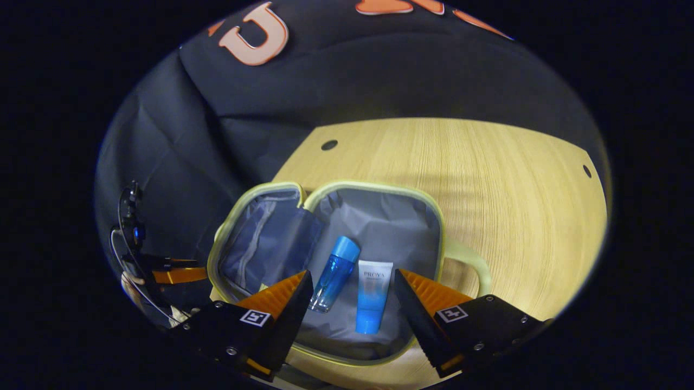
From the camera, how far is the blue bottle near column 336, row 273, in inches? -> around 9.3 in
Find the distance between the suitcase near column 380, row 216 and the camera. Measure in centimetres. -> around 30.4 cm
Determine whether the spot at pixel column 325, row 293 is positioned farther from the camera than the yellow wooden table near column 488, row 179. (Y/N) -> N
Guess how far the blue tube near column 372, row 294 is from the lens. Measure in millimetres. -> around 204 mm
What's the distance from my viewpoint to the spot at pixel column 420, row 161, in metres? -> around 0.365 m
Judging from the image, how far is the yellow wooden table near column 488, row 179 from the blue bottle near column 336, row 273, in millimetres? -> around 356 mm
